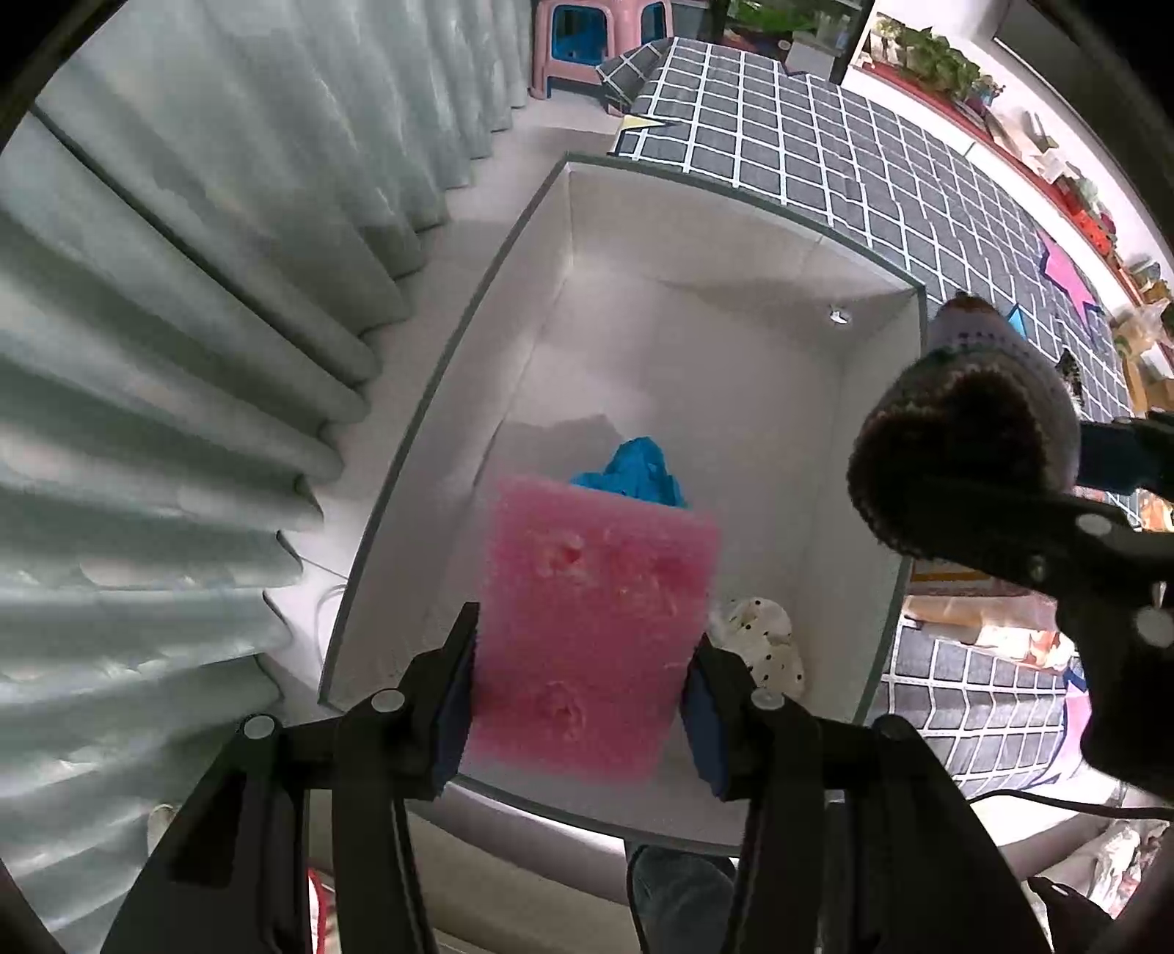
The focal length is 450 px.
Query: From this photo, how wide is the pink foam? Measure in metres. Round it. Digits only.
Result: 0.04
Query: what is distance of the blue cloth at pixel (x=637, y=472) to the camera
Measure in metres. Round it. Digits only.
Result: 0.22
